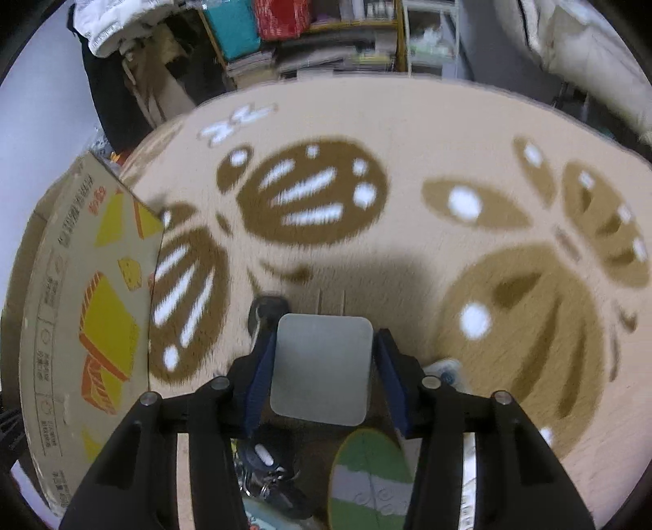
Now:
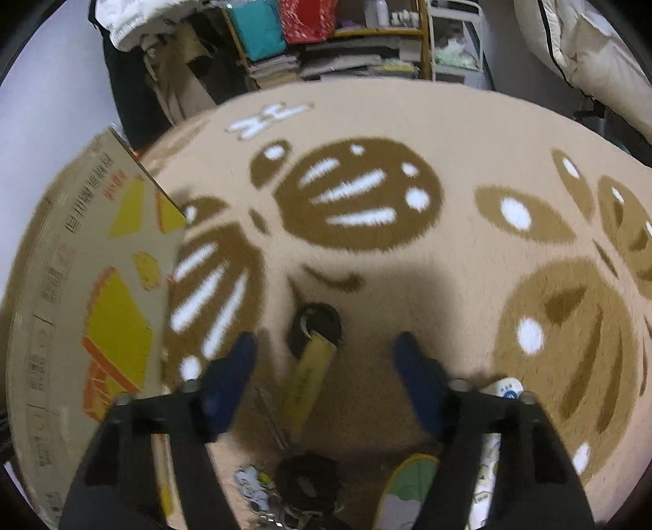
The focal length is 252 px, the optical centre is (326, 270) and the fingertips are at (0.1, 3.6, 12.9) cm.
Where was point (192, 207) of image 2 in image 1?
[167, 212]
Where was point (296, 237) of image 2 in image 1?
[254, 236]
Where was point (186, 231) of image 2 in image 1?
[162, 235]
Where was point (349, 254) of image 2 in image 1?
[300, 248]
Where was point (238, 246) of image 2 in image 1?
[206, 247]
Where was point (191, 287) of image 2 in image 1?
[169, 285]
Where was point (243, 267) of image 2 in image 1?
[212, 265]
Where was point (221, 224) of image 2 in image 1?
[192, 227]
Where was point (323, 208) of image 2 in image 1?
[278, 209]
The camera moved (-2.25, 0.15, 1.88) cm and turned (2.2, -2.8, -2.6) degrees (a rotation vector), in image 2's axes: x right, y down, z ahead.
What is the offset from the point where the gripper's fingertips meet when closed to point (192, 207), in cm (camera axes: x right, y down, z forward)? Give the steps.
Match in image 1: (167, 212)
Lens distortion: too large to triangulate
Estimated depth ~ 19.5 cm
Right of the camera ~ -11.8 cm
Down from the camera ~ -5.6 cm
Offset = (right, down, depth) - fingertips = (-11.8, -5.6, 19.5) - (0.1, 3.6, 12.9) = (-11.9, -9.2, 6.6) cm
Between the fingers? no
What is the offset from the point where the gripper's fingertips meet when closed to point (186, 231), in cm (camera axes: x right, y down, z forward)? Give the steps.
Match in image 1: (162, 235)
Lens distortion: too large to triangulate
Estimated depth ~ 18.3 cm
Right of the camera ~ -11.6 cm
Down from the camera ~ -3.2 cm
Offset = (right, down, depth) - fingertips = (-11.6, -3.2, 18.3) - (0.1, 3.6, 12.9) = (-11.7, -6.8, 5.4) cm
Between the fingers? no
